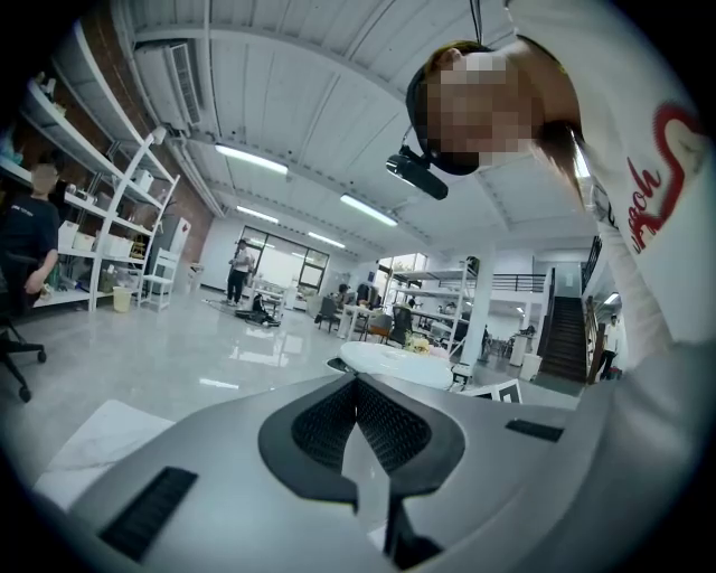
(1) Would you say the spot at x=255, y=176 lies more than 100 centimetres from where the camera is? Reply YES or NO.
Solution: YES
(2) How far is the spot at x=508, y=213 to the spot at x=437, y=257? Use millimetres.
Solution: about 3494 millimetres
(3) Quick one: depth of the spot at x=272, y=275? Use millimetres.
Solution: about 5130 millimetres
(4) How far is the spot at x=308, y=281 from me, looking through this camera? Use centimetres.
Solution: about 549.4 centimetres
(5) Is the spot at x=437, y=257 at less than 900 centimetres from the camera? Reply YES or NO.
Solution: YES
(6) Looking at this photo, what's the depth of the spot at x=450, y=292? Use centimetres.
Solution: about 284.1 centimetres
